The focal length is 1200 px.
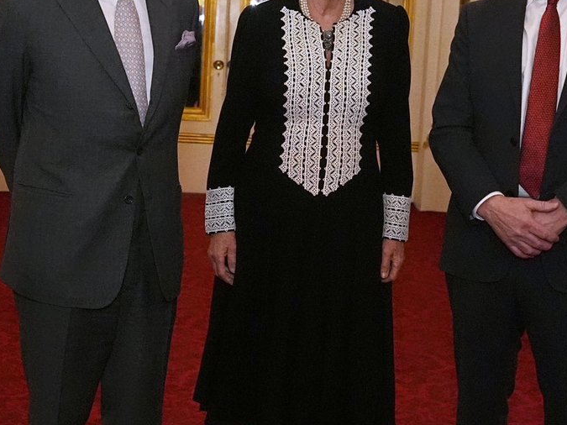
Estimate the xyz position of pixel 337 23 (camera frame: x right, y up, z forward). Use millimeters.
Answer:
(119, 421, 2705)

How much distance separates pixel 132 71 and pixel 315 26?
0.44 meters

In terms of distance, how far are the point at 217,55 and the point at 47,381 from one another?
6.75 m

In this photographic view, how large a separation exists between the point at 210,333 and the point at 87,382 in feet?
1.12

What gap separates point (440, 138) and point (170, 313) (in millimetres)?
754

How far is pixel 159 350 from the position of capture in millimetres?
2686

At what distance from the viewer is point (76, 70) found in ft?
8.11

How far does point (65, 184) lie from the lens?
2487 millimetres

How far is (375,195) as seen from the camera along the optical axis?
2709mm

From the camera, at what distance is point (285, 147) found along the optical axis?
267 centimetres

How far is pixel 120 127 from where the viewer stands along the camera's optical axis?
2.49 meters

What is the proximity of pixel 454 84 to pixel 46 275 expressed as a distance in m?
1.05

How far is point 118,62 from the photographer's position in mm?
2489

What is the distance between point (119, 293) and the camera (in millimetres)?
2568

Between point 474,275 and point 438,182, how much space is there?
633 cm

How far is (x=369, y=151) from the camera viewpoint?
2718mm

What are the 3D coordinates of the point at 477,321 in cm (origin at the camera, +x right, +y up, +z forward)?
(45, -25, 281)

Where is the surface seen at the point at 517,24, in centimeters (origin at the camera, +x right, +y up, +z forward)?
(53, 42, 276)
